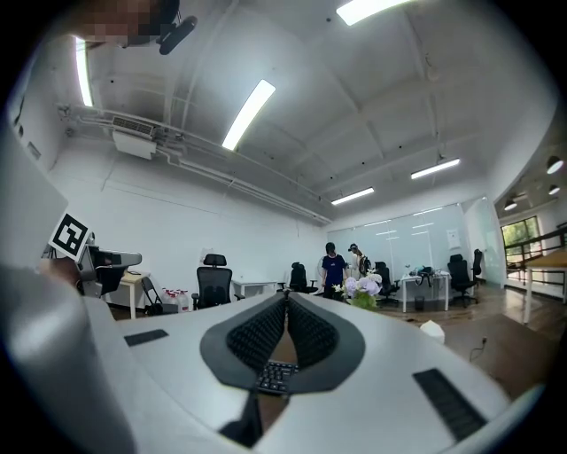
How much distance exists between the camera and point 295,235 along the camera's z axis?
4140mm

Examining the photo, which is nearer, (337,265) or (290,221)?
(337,265)

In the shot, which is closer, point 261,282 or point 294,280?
point 261,282

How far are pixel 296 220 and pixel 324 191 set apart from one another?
1.29 meters

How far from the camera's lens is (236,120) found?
4.474ft

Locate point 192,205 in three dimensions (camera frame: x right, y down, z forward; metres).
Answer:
(-1.942, -0.449, 2.380)

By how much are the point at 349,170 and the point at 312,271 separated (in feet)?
10.96

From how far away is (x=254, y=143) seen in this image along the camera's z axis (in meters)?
2.72

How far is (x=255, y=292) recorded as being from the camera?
2903 millimetres

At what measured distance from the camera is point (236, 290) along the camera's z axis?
260.4cm

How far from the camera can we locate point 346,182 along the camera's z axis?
3544 millimetres

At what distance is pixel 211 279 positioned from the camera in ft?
5.42

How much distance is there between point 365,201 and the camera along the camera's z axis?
4032mm

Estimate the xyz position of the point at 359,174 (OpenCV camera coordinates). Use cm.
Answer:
(192.2, -143.5, 324.1)

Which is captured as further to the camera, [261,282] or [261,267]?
[261,267]

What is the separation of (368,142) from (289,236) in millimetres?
3219

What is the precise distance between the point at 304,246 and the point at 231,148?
11.049 feet

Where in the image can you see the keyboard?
(275, 377)
